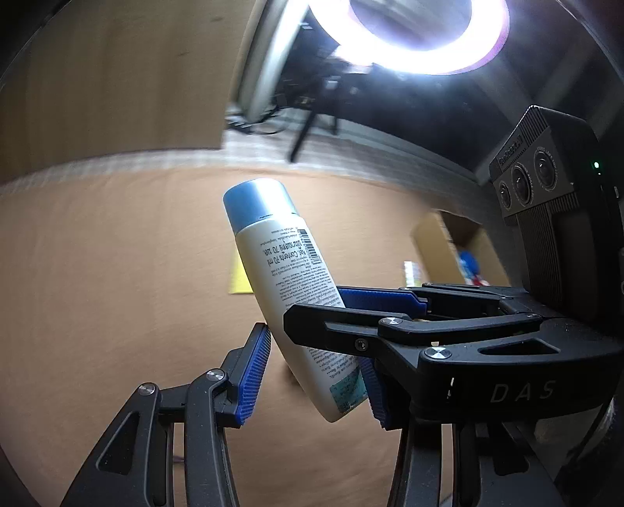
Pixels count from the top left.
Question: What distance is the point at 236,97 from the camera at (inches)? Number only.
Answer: 15.6

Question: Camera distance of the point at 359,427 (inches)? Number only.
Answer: 8.4

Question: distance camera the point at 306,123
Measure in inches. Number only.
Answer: 14.3

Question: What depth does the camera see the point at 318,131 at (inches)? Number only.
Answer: 19.6

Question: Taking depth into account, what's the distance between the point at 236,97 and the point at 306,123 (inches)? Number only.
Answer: 7.3

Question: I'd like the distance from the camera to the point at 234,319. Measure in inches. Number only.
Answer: 8.8

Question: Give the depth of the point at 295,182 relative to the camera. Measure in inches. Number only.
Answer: 14.2

